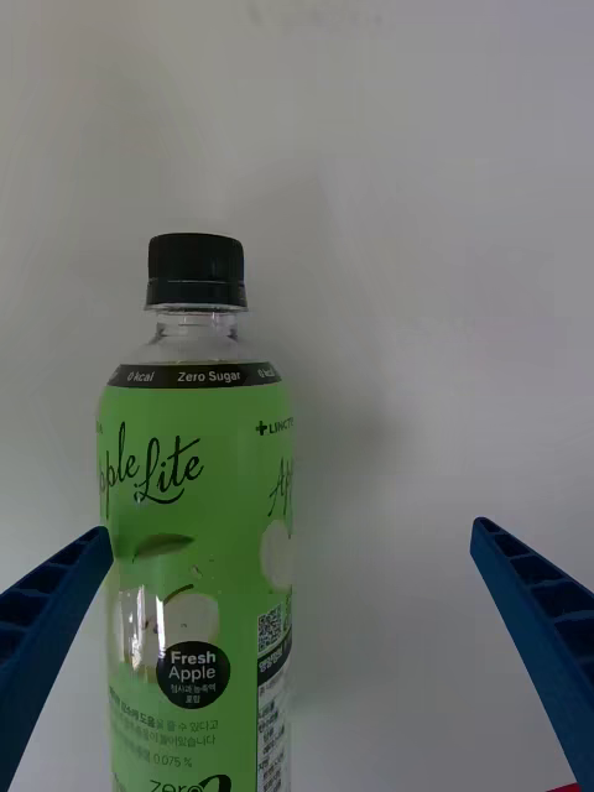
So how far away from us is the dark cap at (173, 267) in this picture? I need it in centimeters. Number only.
14.3
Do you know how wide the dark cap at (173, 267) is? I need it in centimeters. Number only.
2.9
